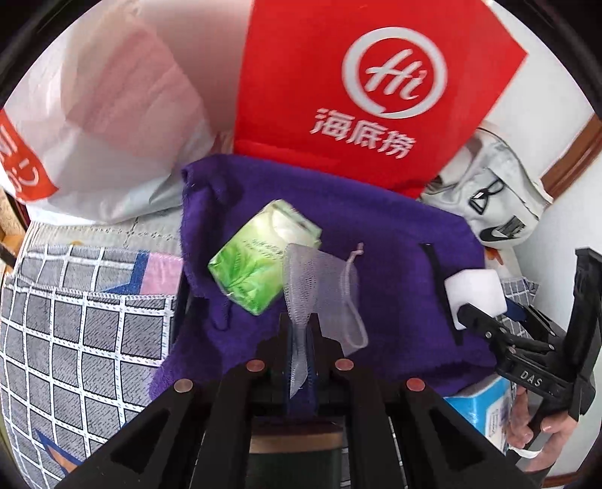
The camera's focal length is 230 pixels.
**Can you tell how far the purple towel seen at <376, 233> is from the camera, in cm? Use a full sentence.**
The distance between the lens and the purple towel seen at <376, 233> is 24.0 centimetres.

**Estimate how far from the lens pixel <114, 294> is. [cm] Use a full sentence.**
Measured from the camera, pixel <114, 294> is 14.5 centimetres away.

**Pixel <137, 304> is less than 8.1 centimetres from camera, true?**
No.

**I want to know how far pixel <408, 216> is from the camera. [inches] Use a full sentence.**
In this image, the depth of pixel <408, 216> is roughly 9.9 inches.

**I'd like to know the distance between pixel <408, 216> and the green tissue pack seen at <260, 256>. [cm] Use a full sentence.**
The real-world distance between pixel <408, 216> and the green tissue pack seen at <260, 256> is approximately 19.0 centimetres.

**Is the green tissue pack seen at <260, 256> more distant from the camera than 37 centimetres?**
No.

